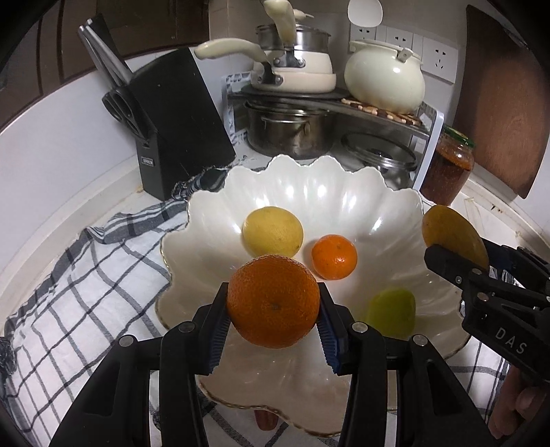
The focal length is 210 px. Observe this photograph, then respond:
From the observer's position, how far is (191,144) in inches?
11.58

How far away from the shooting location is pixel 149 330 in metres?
0.172

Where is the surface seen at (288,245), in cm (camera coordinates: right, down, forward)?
(1.5, 1.1, 19.4)

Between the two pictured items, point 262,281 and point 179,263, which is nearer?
point 262,281

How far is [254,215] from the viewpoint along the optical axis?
205 mm

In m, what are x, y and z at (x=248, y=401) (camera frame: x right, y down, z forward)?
(-0.014, 0.094, 0.091)

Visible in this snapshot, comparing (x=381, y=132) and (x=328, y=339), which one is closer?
(x=328, y=339)

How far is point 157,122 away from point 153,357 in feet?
0.909

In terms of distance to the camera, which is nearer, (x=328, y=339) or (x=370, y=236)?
(x=328, y=339)

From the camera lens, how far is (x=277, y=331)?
0.288 ft

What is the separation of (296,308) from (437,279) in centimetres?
17.8

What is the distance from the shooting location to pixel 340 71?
1.214 feet

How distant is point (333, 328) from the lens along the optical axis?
0.076 metres

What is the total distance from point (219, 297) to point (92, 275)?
249 mm

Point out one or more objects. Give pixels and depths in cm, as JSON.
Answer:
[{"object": "bowl", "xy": [309, 193], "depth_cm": 26.8}, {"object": "orange", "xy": [273, 301], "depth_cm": 8.9}]

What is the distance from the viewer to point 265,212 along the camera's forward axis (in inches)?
7.94

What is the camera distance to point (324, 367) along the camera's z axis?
0.481 ft

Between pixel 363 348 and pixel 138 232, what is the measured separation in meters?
0.296
